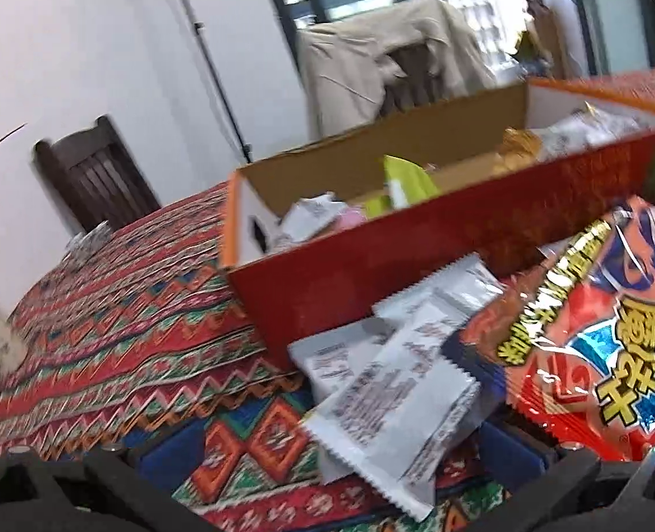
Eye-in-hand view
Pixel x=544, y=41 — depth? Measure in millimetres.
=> 3182mm.
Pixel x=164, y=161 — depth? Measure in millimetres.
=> 1474mm.
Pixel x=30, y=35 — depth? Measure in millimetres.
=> 760mm.
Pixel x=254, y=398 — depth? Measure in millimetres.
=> 223mm.
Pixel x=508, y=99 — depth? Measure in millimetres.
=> 409mm.
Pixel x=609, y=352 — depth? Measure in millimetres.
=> 133mm.
